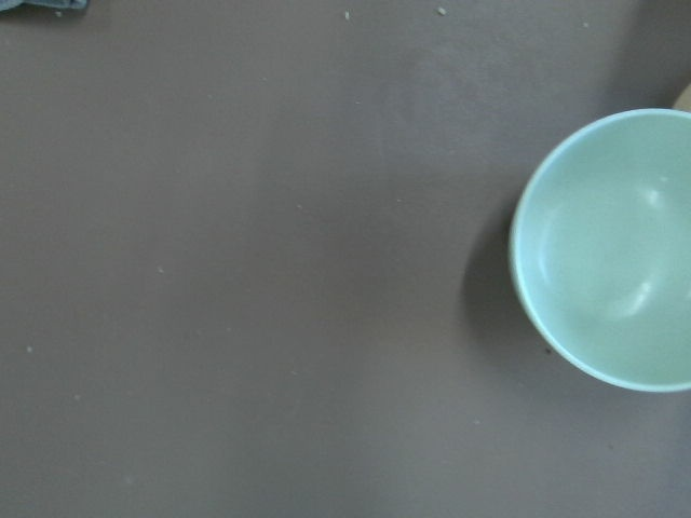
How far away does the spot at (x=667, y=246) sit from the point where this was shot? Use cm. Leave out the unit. 27.7
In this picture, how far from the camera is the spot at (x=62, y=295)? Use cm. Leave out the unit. 30.3
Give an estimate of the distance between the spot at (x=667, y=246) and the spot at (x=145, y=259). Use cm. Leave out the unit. 30.1
